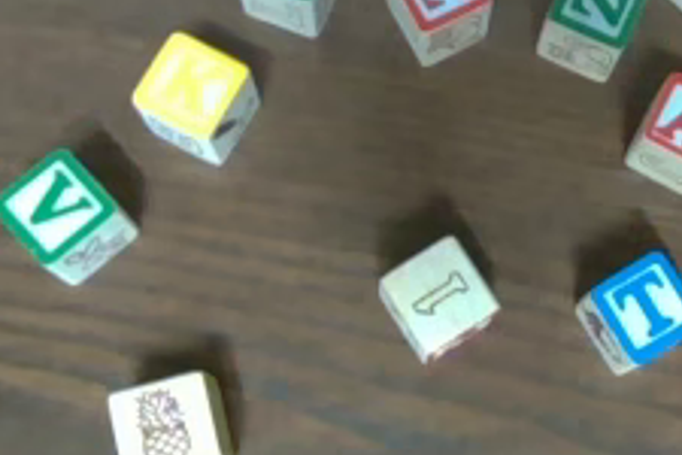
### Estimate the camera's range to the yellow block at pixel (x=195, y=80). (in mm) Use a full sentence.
The estimated depth of the yellow block at pixel (x=195, y=80) from the camera is 337 mm.

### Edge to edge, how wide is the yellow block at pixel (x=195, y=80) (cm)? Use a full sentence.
Edge to edge, the yellow block at pixel (x=195, y=80) spans 2.9 cm.

